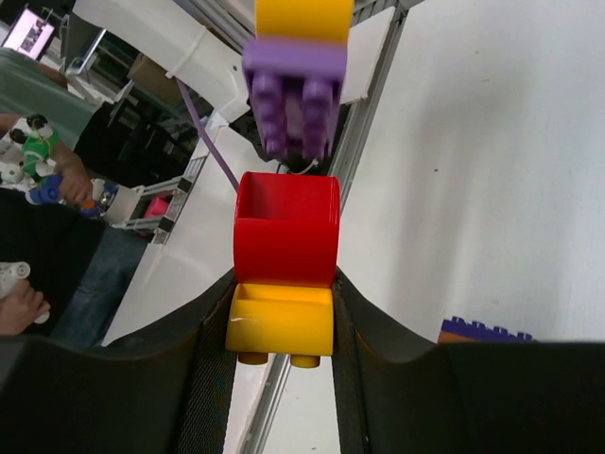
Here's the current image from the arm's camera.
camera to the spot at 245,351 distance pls 10.7 cm
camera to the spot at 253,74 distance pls 11.6 cm
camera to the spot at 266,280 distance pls 11.7 cm
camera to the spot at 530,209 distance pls 31.0 cm
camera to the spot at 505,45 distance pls 40.8 cm
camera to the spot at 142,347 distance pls 7.0 cm
